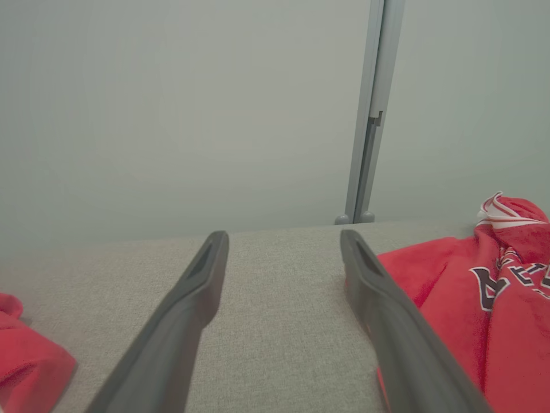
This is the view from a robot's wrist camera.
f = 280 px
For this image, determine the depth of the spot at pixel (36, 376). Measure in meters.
0.18 m
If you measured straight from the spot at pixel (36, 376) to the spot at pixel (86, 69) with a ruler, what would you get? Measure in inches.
21 in
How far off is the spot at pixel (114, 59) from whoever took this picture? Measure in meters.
0.52 m
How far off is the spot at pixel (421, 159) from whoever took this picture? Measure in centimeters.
72 cm
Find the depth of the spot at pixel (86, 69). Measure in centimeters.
52 cm
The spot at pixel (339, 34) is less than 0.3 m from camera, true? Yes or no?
No
